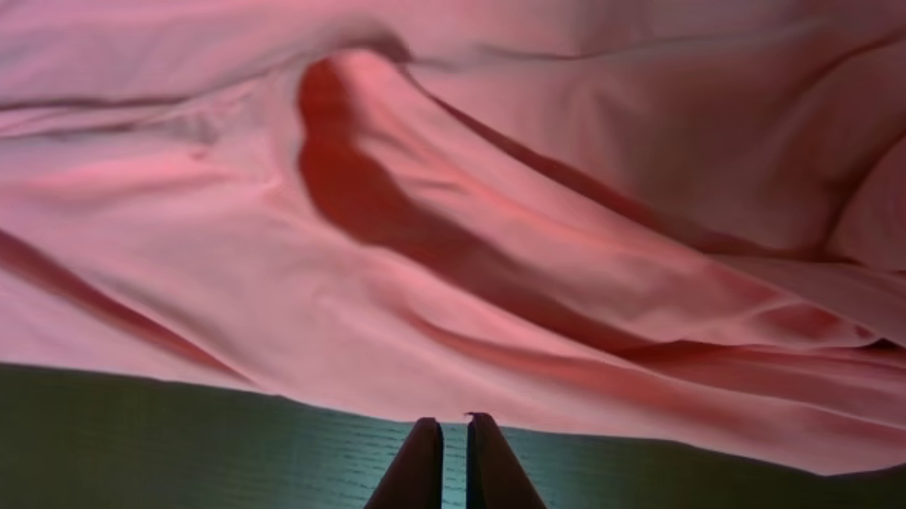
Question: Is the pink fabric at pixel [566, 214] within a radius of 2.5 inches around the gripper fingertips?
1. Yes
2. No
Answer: 2

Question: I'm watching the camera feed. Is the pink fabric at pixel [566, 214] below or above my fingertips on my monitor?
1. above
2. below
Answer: 1

